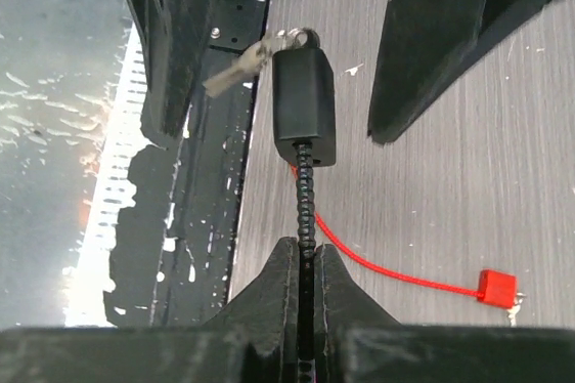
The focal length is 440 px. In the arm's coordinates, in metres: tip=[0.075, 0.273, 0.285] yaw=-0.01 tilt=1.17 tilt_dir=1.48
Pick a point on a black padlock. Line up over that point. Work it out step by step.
Black padlock: pixel (302, 71)
Spot straight below the gripper: (257, 294)
Error right in the image: about -0.007 m, ignoring height (the point only appears right of the landing spot because of the viewpoint)
Error up in the image: about 0.050 m
Image right, in the arm's axes = (cos(yaw), sin(yaw)) = (cos(-0.01), sin(-0.01)) = (1.000, -0.010)
Image up, in the arm's axes = (-sin(yaw), cos(yaw)) = (0.010, 1.000)
Move = error right * image right + error up * image up = -0.007 * (1.000, -0.010) + 0.050 * (0.010, 1.000) = (-0.007, 0.050) m
Goal = tip + move = (0.075, 0.273) + (-0.007, 0.050) = (0.068, 0.323) m
Length of the move = sqrt((-0.007)^2 + 0.050^2) = 0.050 m
Lined up to begin with (within 0.02 m)? 0.050 >= 0.02, so no
